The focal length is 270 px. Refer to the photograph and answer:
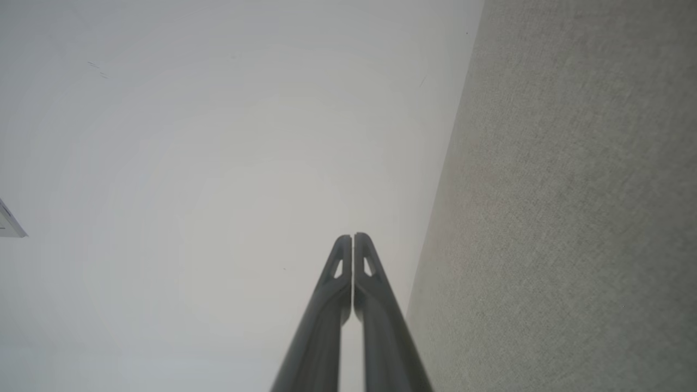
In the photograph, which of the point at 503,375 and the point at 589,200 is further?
the point at 503,375

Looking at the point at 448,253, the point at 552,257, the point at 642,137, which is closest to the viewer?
the point at 642,137

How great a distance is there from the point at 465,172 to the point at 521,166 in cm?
11.5

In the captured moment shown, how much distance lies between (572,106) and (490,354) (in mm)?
221

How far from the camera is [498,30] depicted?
0.27 m

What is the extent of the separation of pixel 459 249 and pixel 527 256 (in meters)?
0.13

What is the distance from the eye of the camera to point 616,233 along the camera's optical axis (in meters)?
0.13

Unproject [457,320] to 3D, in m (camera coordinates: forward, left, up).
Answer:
(0.321, -0.133, -0.153)

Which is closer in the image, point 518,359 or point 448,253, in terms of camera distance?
point 518,359

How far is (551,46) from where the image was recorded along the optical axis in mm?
182

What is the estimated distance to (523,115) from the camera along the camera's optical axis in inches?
8.32

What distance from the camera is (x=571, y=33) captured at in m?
0.16

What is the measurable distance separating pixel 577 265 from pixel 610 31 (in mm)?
132

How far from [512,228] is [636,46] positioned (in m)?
0.14

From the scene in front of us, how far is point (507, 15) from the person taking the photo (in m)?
0.25

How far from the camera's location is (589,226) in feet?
0.48

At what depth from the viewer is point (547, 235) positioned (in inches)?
7.08

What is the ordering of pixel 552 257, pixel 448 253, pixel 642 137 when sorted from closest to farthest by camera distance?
pixel 642 137
pixel 552 257
pixel 448 253

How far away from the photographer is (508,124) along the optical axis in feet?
0.77

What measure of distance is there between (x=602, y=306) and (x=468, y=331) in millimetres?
177

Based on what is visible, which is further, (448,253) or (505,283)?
(448,253)

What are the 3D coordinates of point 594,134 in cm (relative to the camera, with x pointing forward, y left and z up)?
(14.6, -13.9, 3.4)

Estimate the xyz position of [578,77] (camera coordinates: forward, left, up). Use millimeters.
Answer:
(158, -141, 72)
